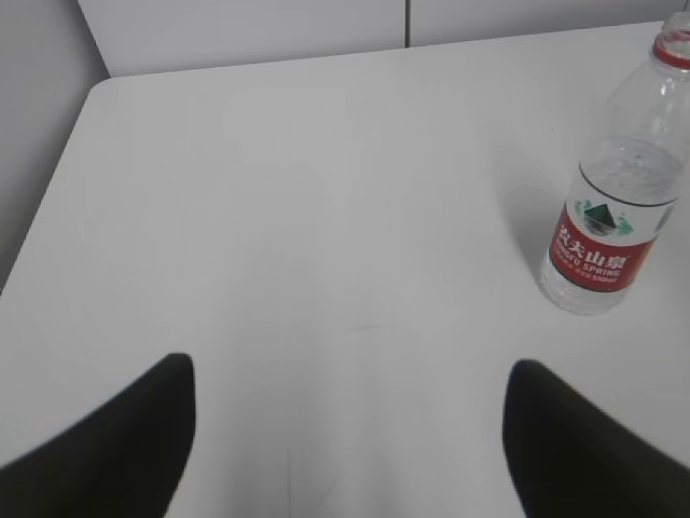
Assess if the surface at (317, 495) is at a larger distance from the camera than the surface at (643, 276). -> no
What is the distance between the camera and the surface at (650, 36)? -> 67.8 cm
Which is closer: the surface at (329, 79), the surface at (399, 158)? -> the surface at (399, 158)
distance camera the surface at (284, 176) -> 54.6 cm
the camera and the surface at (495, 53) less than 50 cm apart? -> no
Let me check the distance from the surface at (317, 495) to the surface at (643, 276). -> 30.2 cm
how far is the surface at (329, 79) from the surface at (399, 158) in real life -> 18.1 cm
